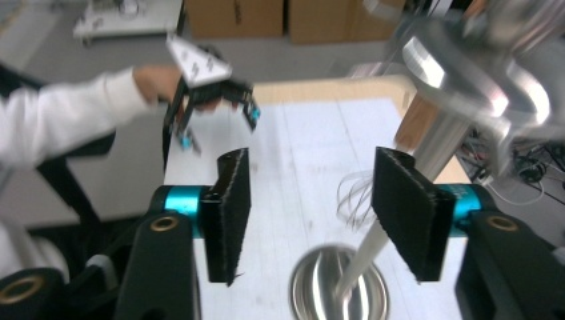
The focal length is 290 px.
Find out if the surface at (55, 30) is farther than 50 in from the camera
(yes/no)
Yes.

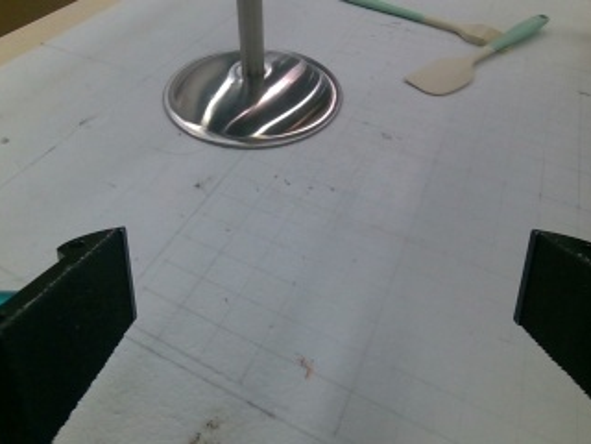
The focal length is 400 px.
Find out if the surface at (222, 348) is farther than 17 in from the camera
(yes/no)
No.

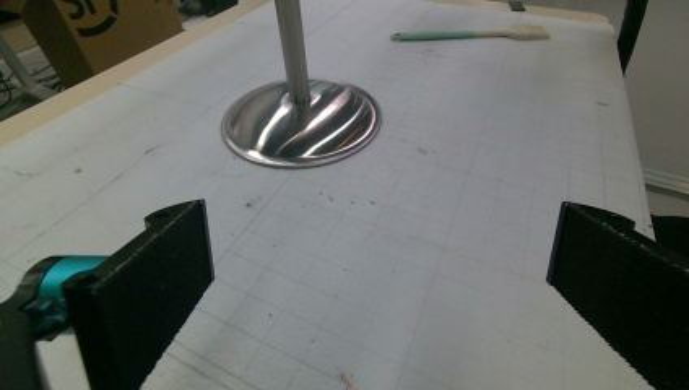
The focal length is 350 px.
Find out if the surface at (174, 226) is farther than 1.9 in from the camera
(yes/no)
Yes.

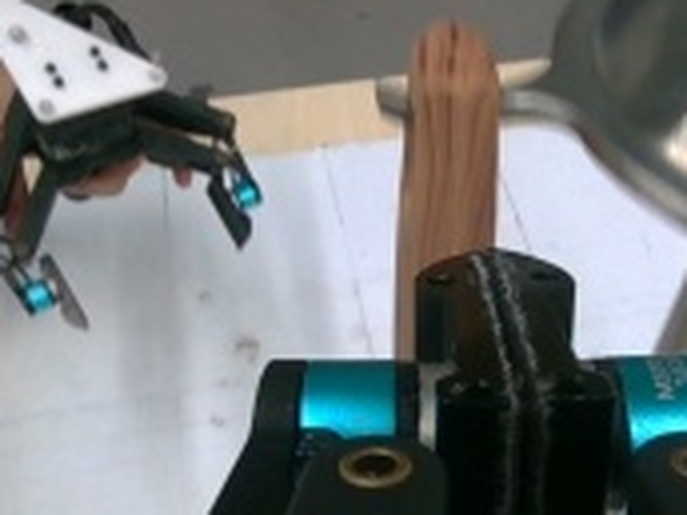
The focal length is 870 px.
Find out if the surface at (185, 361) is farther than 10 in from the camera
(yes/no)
Yes.

